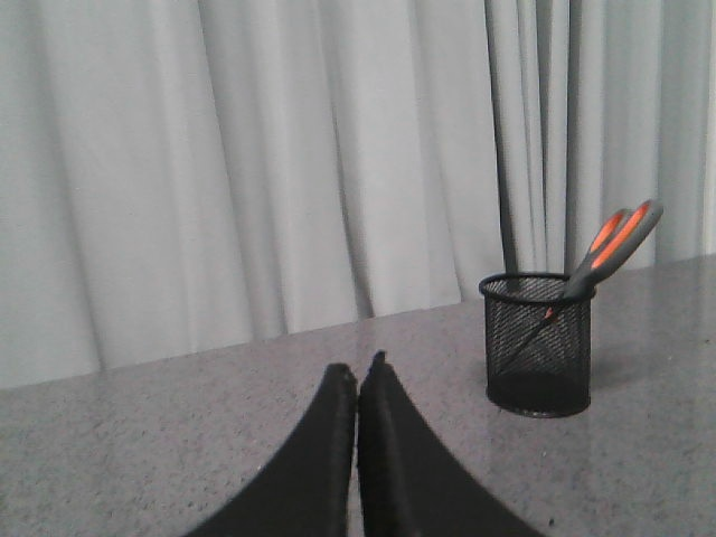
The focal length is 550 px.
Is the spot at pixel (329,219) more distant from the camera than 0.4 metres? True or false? true
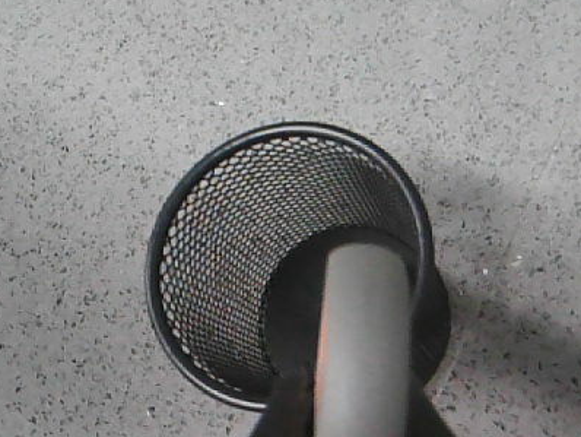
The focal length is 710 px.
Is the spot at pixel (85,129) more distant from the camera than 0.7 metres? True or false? false
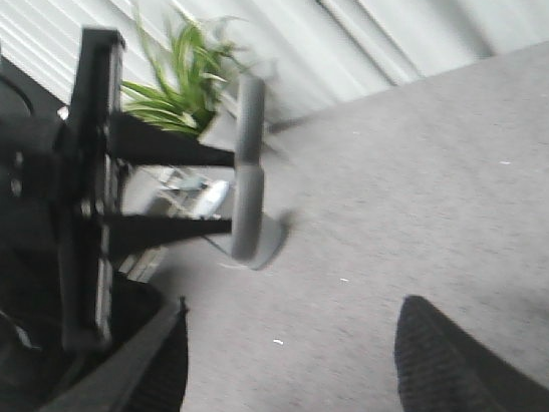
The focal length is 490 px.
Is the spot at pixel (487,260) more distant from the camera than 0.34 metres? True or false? true
